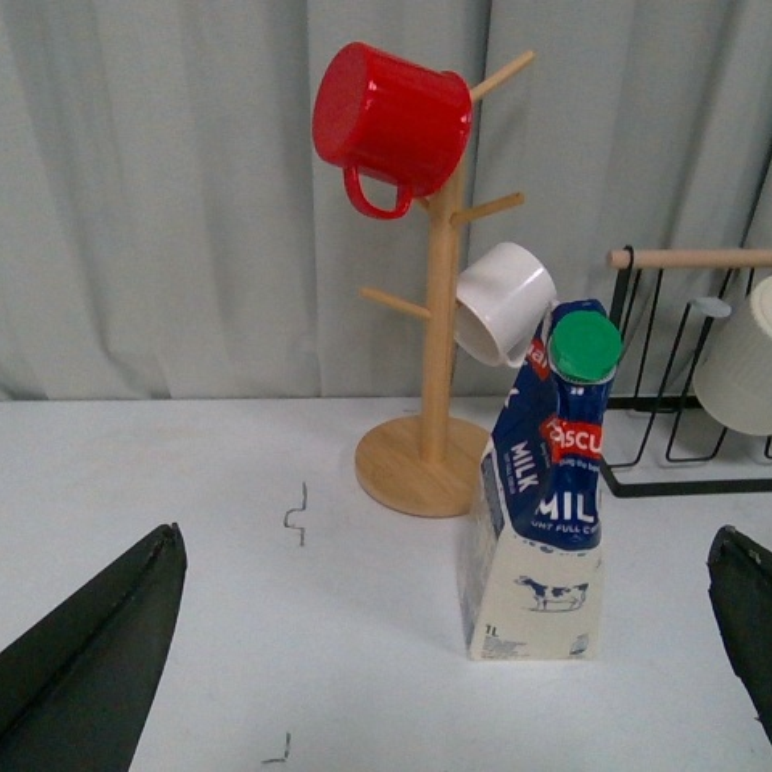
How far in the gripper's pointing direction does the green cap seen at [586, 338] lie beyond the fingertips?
17.3 cm
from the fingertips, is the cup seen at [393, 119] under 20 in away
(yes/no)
yes
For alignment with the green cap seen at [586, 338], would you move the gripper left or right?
right
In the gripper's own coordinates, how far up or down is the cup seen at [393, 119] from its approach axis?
up 2.7 cm
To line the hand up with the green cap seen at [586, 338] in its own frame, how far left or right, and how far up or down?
right 8.1 cm; down 4.7 cm
